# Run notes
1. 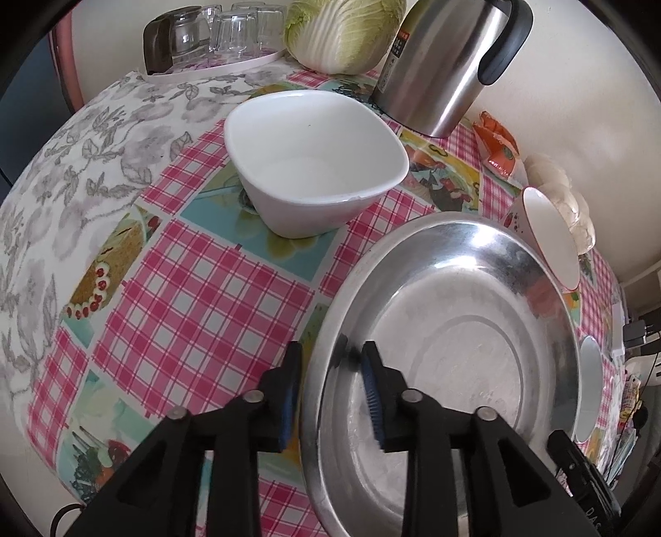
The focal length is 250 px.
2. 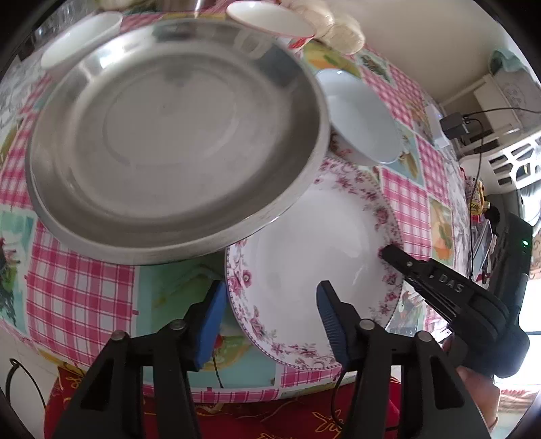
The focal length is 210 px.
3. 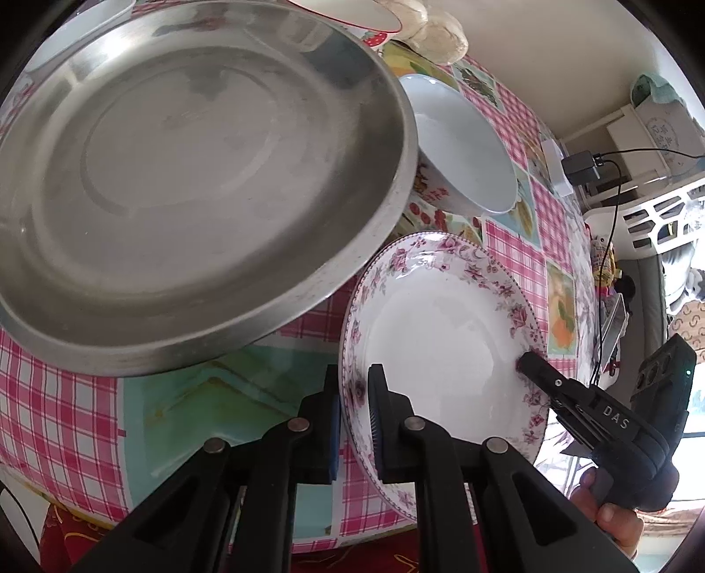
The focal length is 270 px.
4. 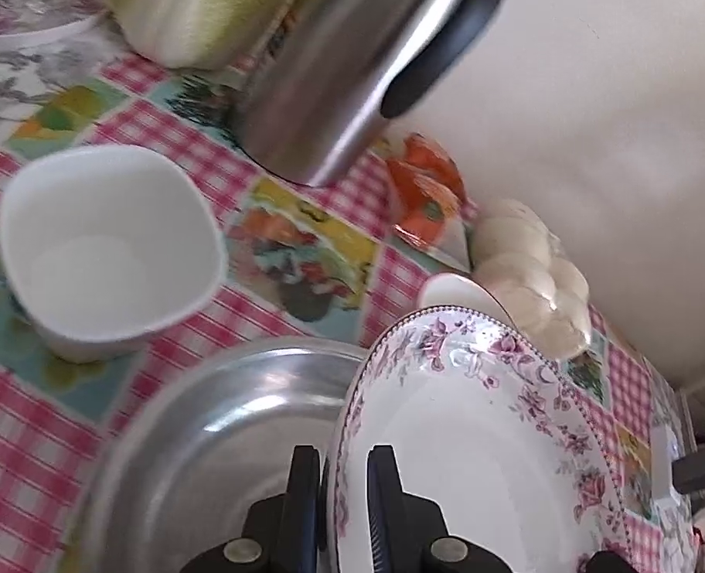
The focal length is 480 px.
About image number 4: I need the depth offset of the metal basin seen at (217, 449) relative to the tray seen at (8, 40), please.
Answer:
-7.8 centimetres.
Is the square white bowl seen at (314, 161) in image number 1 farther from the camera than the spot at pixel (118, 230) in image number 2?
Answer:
Yes.
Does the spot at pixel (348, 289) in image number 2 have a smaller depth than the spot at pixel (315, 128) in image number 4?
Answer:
Yes.
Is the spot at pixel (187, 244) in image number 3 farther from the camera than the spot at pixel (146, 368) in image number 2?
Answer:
No.
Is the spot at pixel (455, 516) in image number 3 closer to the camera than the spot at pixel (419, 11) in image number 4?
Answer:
Yes.
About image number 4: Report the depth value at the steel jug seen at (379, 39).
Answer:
30.4 centimetres.
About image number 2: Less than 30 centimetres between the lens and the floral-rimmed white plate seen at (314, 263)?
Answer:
Yes.
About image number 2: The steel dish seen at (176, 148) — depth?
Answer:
12.7 centimetres.
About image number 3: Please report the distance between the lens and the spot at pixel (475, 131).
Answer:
17.1 centimetres.
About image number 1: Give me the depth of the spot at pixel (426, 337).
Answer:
14.3 centimetres.
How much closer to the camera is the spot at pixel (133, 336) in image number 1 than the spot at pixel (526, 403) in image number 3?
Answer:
4.0 centimetres.
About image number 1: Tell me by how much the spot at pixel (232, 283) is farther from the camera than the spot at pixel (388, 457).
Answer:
4.2 centimetres.
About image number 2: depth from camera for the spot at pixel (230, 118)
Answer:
14.4 centimetres.
